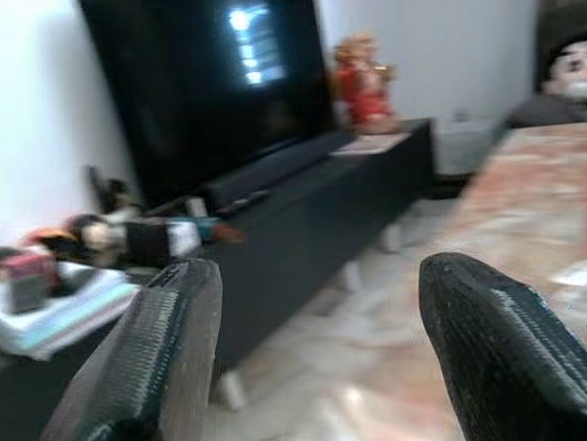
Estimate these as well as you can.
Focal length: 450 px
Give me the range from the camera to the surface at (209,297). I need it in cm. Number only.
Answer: 8.4
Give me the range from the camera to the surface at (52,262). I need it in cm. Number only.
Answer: 81.5
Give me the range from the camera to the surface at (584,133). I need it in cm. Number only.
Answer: 75.9
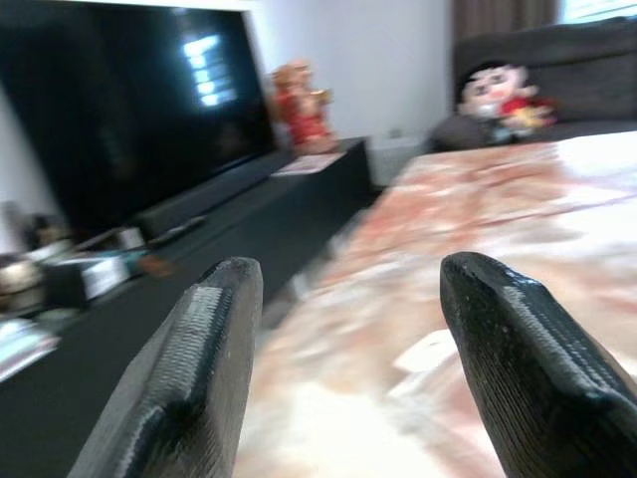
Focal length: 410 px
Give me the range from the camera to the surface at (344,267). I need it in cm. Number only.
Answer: 43.9
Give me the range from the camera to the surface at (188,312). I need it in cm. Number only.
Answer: 6.8
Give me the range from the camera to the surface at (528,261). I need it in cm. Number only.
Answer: 37.3
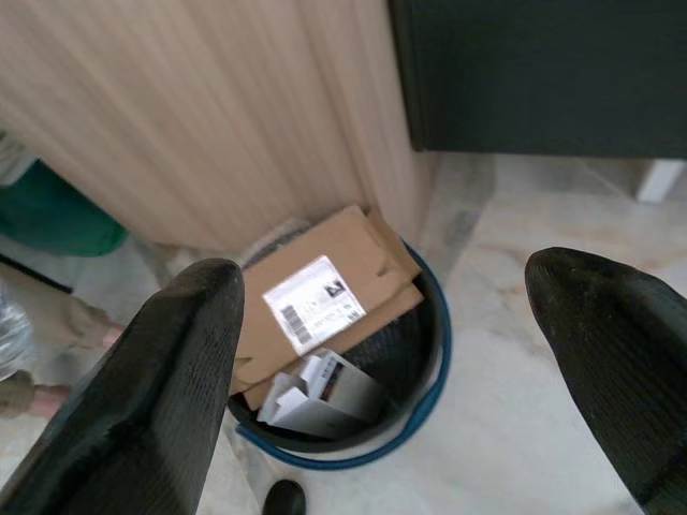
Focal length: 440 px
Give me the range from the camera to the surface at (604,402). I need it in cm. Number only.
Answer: 7.5
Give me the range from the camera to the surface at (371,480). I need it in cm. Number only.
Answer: 68.3
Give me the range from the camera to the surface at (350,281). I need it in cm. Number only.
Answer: 54.1
